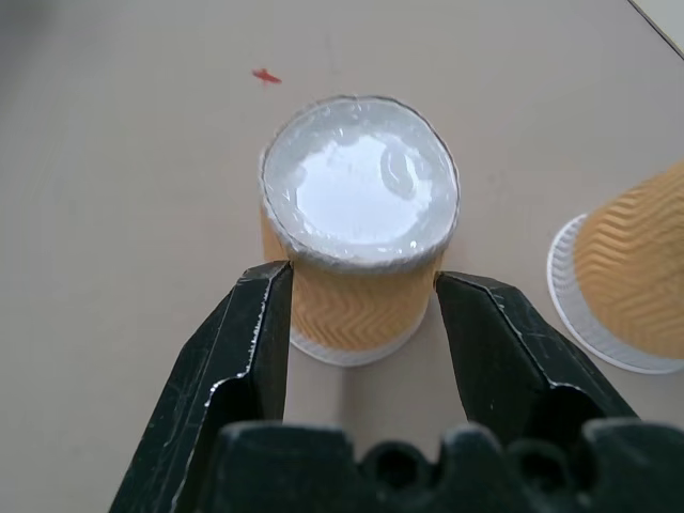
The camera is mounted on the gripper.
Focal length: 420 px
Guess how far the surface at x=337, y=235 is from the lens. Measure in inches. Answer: 4.1 in from the camera.
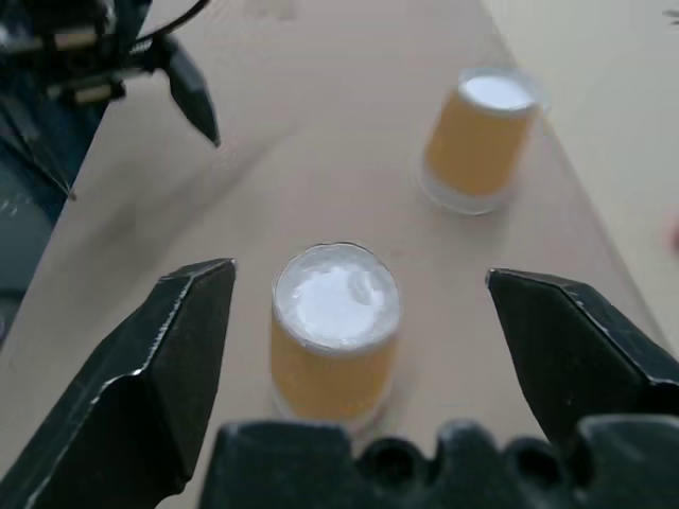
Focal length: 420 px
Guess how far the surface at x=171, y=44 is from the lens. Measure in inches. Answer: 10.6 in from the camera.
